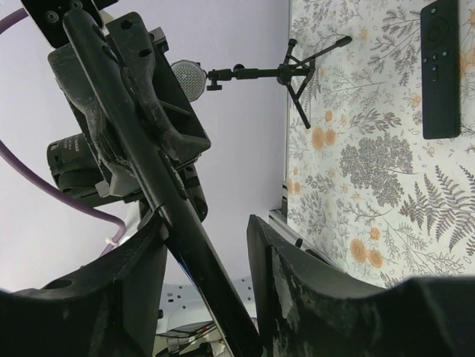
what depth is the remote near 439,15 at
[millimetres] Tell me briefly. The remote near 439,15 lies at roughly 356mm from the camera.
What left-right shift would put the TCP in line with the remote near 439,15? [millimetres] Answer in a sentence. The left/right displacement of the remote near 439,15 relative to the tool tip is 255mm to the right.
